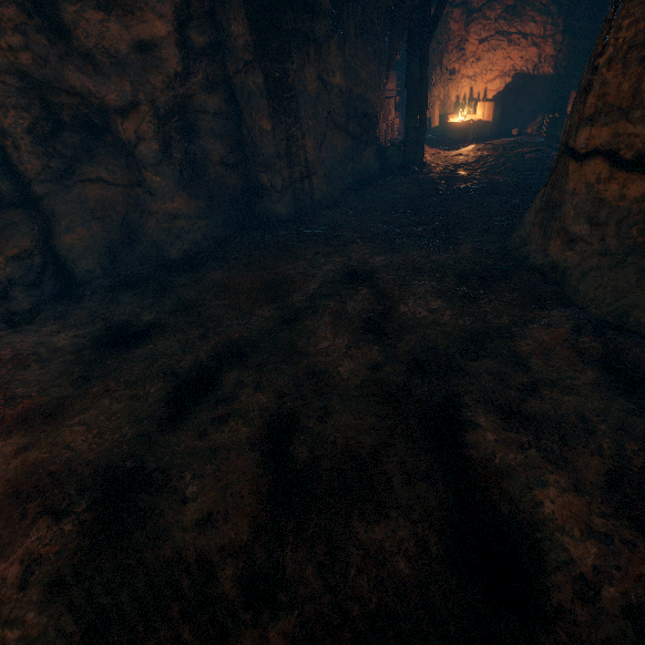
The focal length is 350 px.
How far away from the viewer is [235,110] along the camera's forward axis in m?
7.55

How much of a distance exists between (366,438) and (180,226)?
5776 mm

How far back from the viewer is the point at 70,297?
20.6ft

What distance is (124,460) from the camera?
3.31 meters

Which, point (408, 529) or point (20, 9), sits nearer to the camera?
point (408, 529)

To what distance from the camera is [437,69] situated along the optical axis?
1251 centimetres

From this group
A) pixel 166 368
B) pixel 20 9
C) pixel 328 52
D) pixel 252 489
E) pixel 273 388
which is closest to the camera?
pixel 252 489

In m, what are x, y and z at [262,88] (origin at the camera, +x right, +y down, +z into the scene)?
(-1.16, -4.47, 6.62)

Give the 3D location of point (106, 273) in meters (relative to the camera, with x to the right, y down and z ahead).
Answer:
(-4.23, -0.97, 6.79)

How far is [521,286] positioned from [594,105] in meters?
2.16

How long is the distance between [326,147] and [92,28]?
472 centimetres

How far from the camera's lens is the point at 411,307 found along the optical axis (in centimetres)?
487

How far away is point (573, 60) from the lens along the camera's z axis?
1057 cm

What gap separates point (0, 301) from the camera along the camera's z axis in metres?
5.78

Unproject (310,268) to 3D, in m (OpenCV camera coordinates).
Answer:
(-0.21, -0.90, 5.91)

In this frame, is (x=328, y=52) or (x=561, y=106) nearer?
(x=328, y=52)

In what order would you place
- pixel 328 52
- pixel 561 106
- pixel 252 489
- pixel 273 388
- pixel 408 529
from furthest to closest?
1. pixel 561 106
2. pixel 328 52
3. pixel 273 388
4. pixel 252 489
5. pixel 408 529

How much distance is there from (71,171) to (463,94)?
43.1ft

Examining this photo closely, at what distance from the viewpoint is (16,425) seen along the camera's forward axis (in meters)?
3.85

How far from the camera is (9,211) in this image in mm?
6207

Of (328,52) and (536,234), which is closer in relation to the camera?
(536,234)

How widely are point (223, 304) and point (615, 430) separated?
4755mm

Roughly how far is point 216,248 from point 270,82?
11.0 ft
